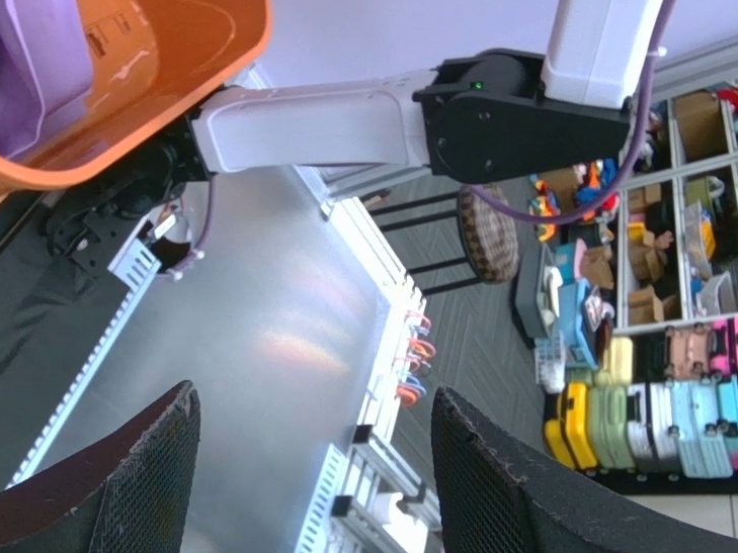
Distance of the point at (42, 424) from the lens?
The distance from the camera to the point at (42, 424) is 51.6 centimeters.
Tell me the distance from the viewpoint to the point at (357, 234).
From where the picture was taken, the point at (357, 234) is about 101.0 centimeters away.
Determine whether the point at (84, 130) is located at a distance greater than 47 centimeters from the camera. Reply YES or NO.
YES
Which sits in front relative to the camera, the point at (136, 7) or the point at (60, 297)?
Looking at the point at (136, 7) and the point at (60, 297), the camera sits closer to the point at (60, 297).
